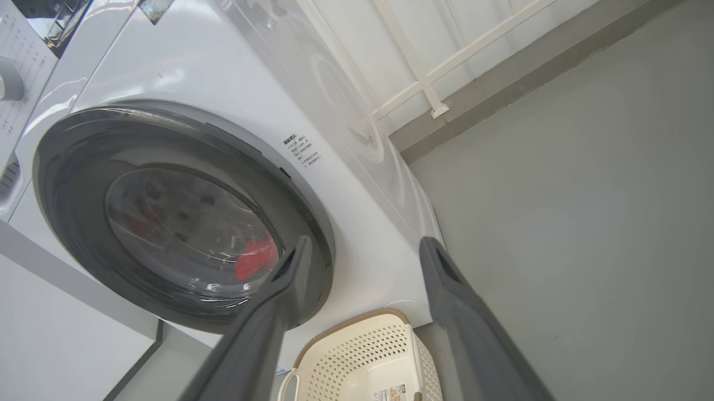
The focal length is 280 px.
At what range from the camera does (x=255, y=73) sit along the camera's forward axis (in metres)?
0.316

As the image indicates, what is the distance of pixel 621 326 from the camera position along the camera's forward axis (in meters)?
0.388

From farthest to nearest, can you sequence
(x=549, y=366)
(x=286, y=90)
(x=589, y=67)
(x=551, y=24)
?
(x=551, y=24) > (x=589, y=67) > (x=549, y=366) > (x=286, y=90)

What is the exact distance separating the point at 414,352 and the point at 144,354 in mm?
1518

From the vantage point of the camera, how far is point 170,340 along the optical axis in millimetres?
1241

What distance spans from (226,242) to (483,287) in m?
0.554

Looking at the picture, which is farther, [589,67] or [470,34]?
[470,34]

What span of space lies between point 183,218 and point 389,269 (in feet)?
1.368

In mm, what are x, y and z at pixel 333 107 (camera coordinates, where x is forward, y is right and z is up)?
(452, -35, 151)

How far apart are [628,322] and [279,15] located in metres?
0.729

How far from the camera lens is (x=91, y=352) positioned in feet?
3.989

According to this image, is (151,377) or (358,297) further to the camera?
(151,377)

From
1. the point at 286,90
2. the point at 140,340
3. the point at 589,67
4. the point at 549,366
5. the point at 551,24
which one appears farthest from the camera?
the point at 140,340

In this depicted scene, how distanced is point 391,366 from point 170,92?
626mm

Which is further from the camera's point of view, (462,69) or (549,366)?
(462,69)

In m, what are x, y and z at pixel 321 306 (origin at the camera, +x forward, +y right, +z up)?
(0.480, -0.060, -0.189)

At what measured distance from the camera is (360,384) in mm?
592

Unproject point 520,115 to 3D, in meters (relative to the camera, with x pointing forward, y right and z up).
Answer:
(0.907, 0.555, 0.280)

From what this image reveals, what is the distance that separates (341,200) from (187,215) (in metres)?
0.338

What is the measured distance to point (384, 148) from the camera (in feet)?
2.002

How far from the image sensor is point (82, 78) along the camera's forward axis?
1.055 ft

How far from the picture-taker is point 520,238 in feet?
1.976

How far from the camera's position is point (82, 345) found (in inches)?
47.25
